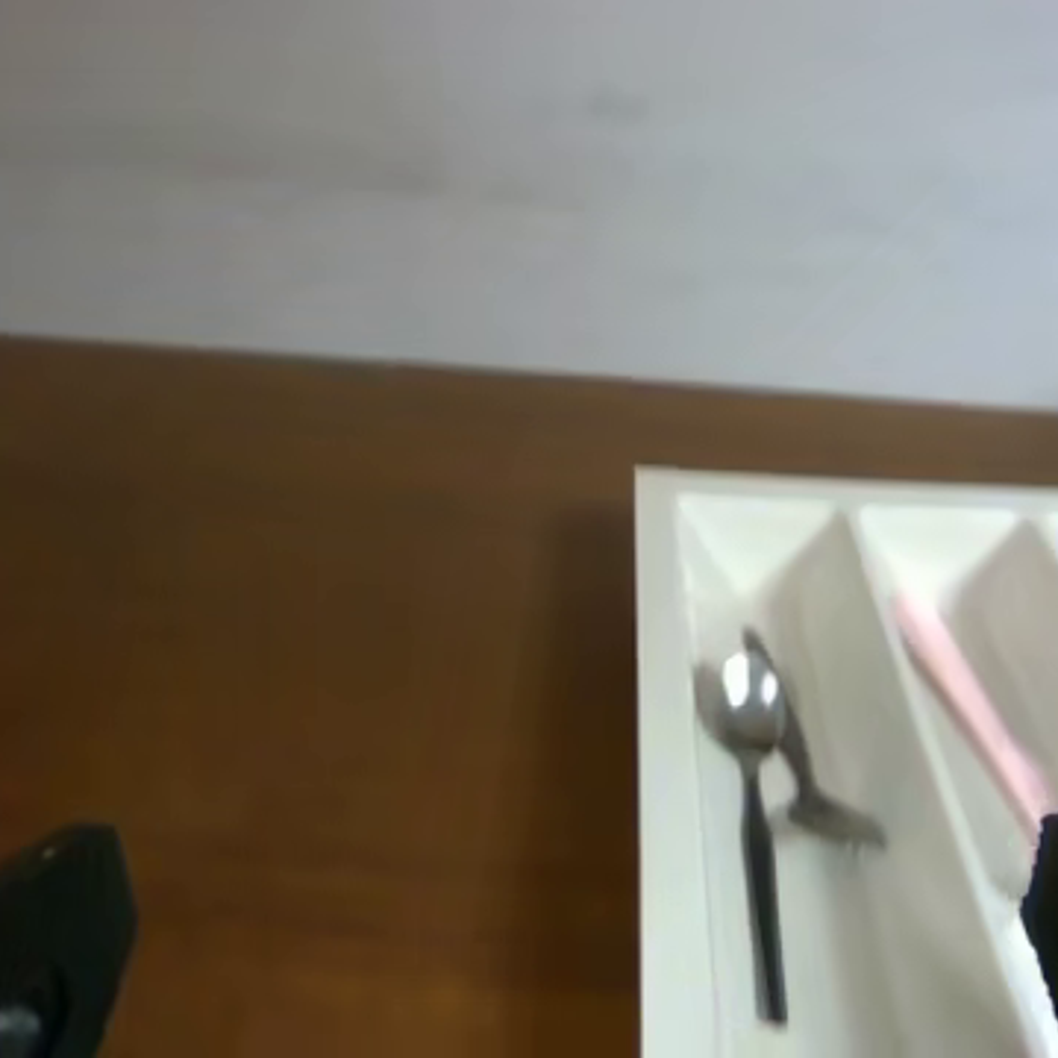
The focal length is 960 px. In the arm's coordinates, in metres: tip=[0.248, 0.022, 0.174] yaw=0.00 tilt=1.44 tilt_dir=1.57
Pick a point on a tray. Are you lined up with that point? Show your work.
Tray: pixel (783, 556)
Spot straight below the gripper: below the image
Gap right in the image ≈ 0.094 m
Gap up in the image ≈ 0.291 m
Image right, in the arm's axes = (cos(yaw), sin(yaw)) = (cos(0.00), sin(0.00)) = (1.000, 0.000)
Image up, in the arm's axes = (-sin(yaw), cos(yaw)) = (0.000, 1.000)
Move = gap right × image right + gap up × image up = 0.094 × (1.000, 0.000) + 0.291 × (0.000, 1.000) = (0.094, 0.291) m
Goal = tip + move = (0.248, 0.022) + (0.094, 0.291) = (0.342, 0.313) m
Length of the move = √(0.094² + 0.291²) = 0.306 m
Lined up (within 0.02 m)? 0.306 ≥ 0.02, so no
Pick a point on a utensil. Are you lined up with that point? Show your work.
Utensil: pixel (824, 812)
Spot straight below the gripper: below the image
Gap right in the image ≈ 0.092 m
Gap up in the image ≈ 0.166 m
Image right, in the arm's axes = (cos(yaw), sin(yaw)) = (cos(0.00), sin(0.00)) = (1.000, 0.000)
Image up, in the arm's axes = (-sin(yaw), cos(yaw)) = (0.000, 1.000)
Move = gap right × image right + gap up × image up = 0.092 × (1.000, 0.000) + 0.166 × (0.000, 1.000) = (0.092, 0.166) m
Goal = tip + move = (0.248, 0.022) + (0.092, 0.166) = (0.340, 0.188) m
Length of the move = √(0.092² + 0.166²) = 0.190 m
Lined up (within 0.02 m)? 0.190 ≥ 0.02, so no
